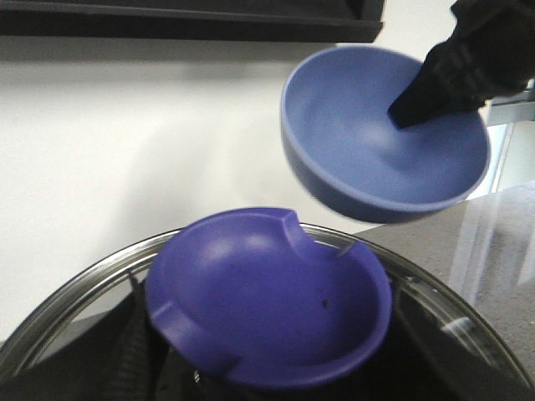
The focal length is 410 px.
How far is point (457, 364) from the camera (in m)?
0.078
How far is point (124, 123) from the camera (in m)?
0.433
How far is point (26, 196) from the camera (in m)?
0.406
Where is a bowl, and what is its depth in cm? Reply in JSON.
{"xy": [376, 171], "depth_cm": 31.9}
